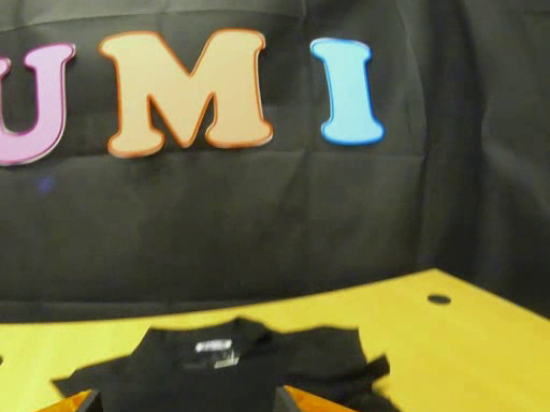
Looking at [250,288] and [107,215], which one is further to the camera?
[250,288]

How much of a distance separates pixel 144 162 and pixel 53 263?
305mm

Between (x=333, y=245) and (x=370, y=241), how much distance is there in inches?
3.45

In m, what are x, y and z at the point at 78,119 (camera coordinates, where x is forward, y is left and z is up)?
(0.570, 0.372, 0.204)

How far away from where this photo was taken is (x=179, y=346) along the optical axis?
0.413 metres

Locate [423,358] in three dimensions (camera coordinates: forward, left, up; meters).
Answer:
(0.386, -0.215, -0.220)

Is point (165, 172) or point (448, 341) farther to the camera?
point (165, 172)

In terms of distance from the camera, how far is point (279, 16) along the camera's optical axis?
0.677 metres

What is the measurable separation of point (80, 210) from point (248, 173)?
34.9cm

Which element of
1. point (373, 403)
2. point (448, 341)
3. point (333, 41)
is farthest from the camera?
point (333, 41)

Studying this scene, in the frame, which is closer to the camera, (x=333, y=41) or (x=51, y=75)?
(x=51, y=75)

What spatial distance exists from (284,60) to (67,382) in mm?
769

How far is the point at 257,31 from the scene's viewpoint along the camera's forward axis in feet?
2.181

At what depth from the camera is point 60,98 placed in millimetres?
555

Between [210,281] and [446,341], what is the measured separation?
0.476m

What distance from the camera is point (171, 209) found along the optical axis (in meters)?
0.643

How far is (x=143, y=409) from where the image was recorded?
255 mm

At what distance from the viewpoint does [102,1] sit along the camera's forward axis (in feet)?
1.825

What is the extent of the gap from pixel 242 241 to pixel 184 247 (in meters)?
0.119

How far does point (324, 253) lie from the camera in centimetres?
72.5

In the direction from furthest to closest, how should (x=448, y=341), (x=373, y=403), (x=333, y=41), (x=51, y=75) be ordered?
(x=333, y=41) → (x=51, y=75) → (x=448, y=341) → (x=373, y=403)

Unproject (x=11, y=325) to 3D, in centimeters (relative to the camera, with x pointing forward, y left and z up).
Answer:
(41.3, 43.4, -23.0)

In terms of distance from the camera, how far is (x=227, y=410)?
0.858 feet
